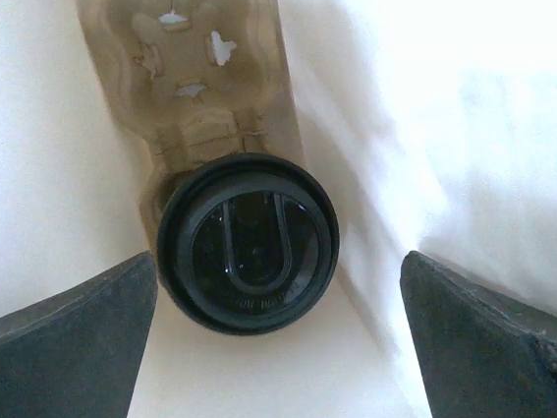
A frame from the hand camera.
1. What depth would a depth sensor at the camera report for the surface at 107,348? Answer in a sentence.
By my estimate, the surface at 107,348 is 107mm from the camera.
2. What depth would a depth sensor at the camera report for the surface at 464,289? Answer in a sentence.
By my estimate, the surface at 464,289 is 103mm from the camera.
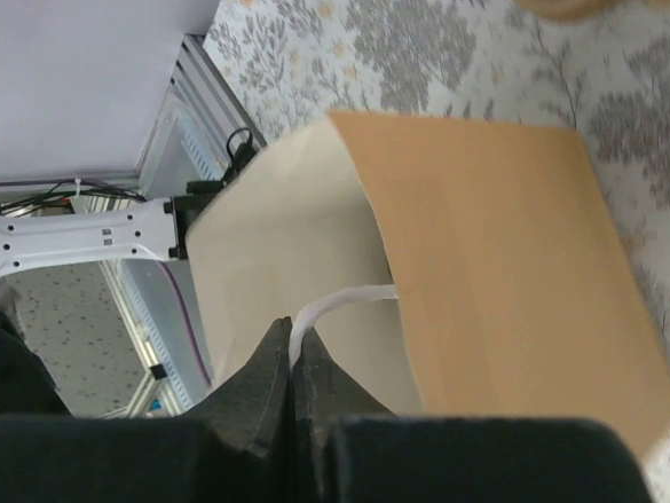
3. What depth would a depth sensor at the camera report for the surface at 560,94? Answer in a sentence.
By my estimate, the surface at 560,94 is 384mm from the camera.
4. What depth would a depth sensor at the camera report for the surface at 647,268? Answer in a sentence.
By my estimate, the surface at 647,268 is 363mm from the camera.
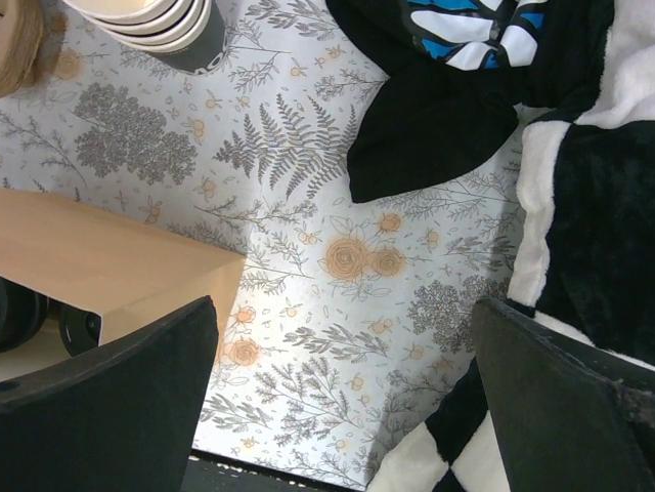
5. What depth would a depth sensor at the camera report for the surface at 164,97? Answer in a sentence.
By my estimate, the surface at 164,97 is 441mm from the camera.
6. What depth would a depth sensor at the camera report for the surface at 104,59? Answer in a sentence.
By my estimate, the surface at 104,59 is 440mm from the camera.
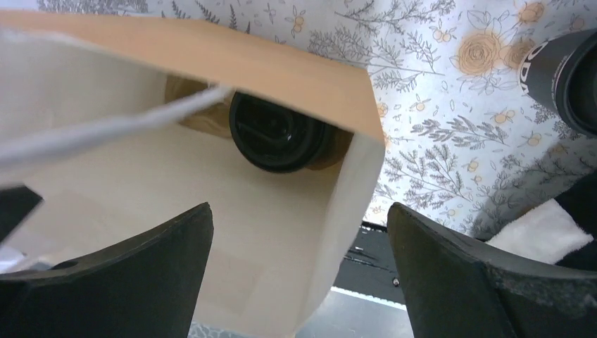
7. What depth would a depth sensor at the camera report for the surface at 551,46? Answer in a sentence.
By my estimate, the surface at 551,46 is 270mm from the camera.
8. What depth would a depth sensor at the camera report for the surface at 313,22? Answer in a sentence.
By my estimate, the surface at 313,22 is 340mm from the camera.
